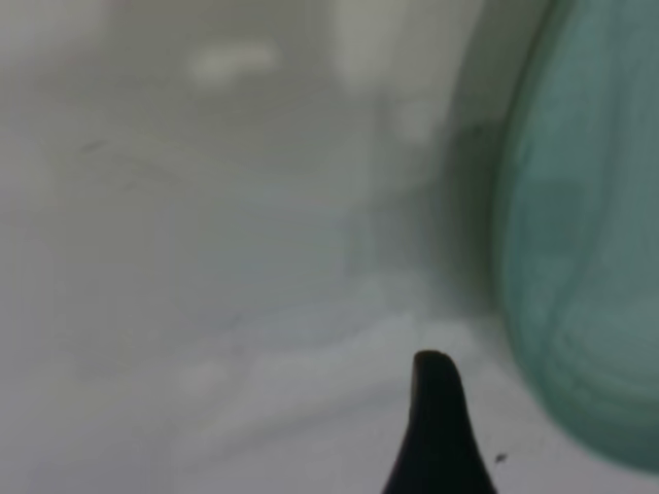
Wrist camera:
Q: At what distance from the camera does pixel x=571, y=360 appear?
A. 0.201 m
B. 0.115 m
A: A.
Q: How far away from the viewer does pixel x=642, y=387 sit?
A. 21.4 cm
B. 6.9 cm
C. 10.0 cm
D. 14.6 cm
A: A.
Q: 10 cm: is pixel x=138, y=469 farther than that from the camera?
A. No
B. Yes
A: B.
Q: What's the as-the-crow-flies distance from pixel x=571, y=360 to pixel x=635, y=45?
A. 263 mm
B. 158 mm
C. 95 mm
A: C.
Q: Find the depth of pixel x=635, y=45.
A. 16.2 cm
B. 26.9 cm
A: A.
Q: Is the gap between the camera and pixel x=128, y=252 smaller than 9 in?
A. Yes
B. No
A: A.
